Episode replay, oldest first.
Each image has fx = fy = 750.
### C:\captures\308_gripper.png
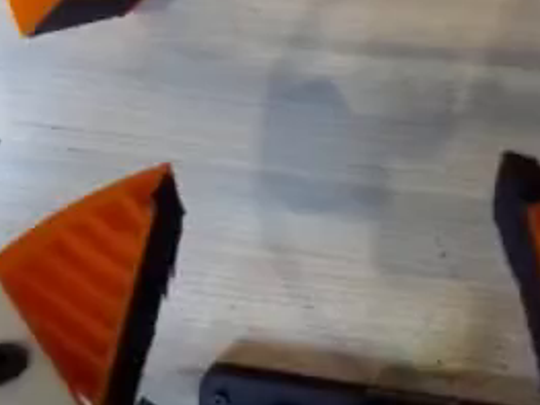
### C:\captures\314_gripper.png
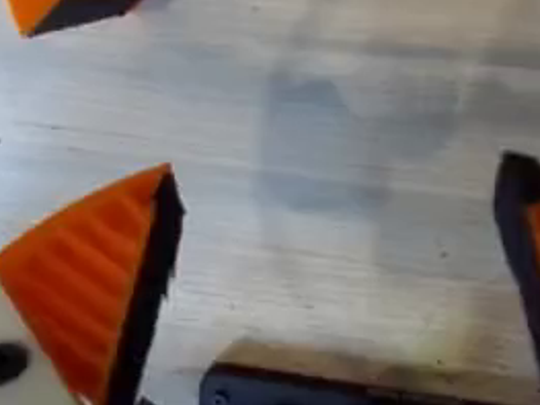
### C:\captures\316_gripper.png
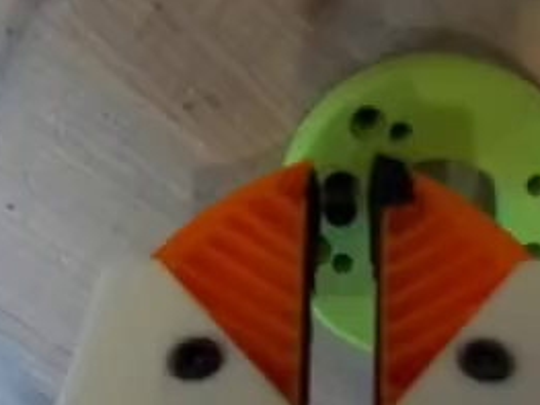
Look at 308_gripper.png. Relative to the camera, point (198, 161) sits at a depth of 345 mm.
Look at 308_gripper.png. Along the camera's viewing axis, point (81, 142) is 353 mm out.
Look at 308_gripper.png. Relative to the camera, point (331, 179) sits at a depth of 335 mm.
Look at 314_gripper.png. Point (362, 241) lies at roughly 339 mm from the camera.
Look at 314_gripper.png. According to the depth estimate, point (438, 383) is 349 mm from the camera.
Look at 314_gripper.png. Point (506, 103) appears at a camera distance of 312 mm.
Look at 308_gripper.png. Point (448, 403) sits 344 mm from the camera.
